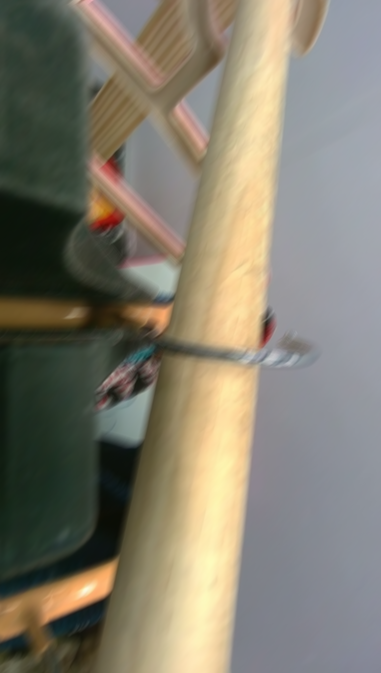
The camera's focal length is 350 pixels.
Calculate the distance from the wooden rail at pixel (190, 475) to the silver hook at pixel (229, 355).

It comes to 1.1 inches.

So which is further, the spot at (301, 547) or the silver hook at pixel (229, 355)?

The spot at (301, 547) is further away.

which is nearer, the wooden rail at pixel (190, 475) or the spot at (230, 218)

The wooden rail at pixel (190, 475) sits closer.

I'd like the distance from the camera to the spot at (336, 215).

Maybe 18.9 inches.

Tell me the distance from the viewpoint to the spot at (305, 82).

I'd estimate 21.3 inches.

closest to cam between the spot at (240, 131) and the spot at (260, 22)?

The spot at (240, 131) is closer to the camera.

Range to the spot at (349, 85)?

19.3 inches, roughly.

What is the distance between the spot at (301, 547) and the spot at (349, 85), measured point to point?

Somewhere around 25.5 inches.

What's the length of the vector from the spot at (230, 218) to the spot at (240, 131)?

Around 1.5 inches, point to point.

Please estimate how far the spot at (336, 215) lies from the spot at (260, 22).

Around 15.2 inches, point to point.

